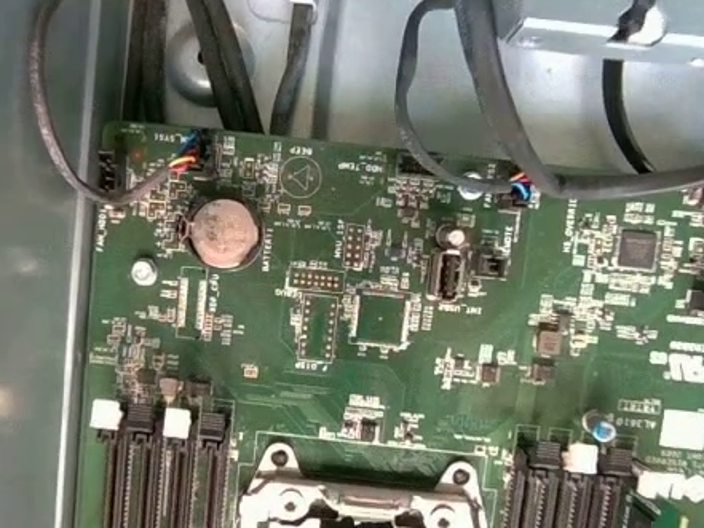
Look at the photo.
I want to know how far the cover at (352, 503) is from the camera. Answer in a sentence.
Relative to the camera, the cover at (352, 503) sits at a depth of 18.5 cm.
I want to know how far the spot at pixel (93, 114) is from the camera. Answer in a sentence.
The picture puts the spot at pixel (93, 114) at a depth of 18.1 cm.
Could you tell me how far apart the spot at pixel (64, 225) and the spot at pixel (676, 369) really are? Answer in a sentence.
Between the spot at pixel (64, 225) and the spot at pixel (676, 369), the distance is 18.5 cm.
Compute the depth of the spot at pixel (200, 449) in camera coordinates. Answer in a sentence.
Seen from the camera, the spot at pixel (200, 449) lies at a depth of 18.6 cm.
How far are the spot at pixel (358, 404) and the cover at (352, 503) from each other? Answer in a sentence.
The straight-line distance between the spot at pixel (358, 404) and the cover at (352, 503) is 2.9 cm.
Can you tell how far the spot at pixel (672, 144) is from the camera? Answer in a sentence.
The spot at pixel (672, 144) is at a depth of 20.6 cm.
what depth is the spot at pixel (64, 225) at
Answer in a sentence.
Looking through the camera, the spot at pixel (64, 225) is about 17.3 cm away.
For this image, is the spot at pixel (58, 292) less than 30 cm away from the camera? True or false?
true
